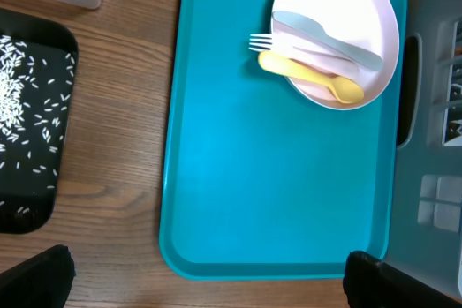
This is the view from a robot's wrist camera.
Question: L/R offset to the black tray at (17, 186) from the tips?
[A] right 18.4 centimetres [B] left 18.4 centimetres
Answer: [B] left 18.4 centimetres

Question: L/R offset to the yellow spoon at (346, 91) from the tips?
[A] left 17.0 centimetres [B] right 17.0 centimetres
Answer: [B] right 17.0 centimetres

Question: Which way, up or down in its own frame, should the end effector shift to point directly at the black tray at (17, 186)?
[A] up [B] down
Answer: [B] down

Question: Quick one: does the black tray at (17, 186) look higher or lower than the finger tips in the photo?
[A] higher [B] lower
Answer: [A] higher

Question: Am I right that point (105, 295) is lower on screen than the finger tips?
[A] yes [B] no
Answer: [A] yes

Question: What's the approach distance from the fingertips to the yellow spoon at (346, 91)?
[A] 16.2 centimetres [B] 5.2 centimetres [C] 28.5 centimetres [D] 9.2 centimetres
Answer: [C] 28.5 centimetres

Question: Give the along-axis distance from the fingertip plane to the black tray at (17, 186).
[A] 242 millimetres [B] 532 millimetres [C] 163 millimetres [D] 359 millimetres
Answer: [C] 163 millimetres

